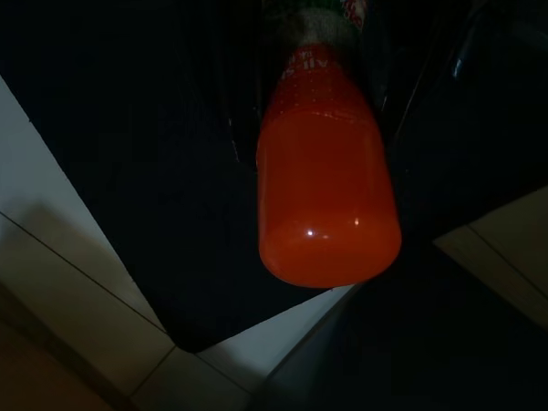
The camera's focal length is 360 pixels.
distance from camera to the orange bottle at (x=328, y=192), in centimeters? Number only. 6.3
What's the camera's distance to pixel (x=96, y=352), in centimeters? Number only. 78.6
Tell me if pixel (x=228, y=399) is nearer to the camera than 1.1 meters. yes
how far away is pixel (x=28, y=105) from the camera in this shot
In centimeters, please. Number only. 64.3
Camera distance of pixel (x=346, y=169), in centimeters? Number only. 6.4
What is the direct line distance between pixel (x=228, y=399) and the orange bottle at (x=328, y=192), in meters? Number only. 0.898
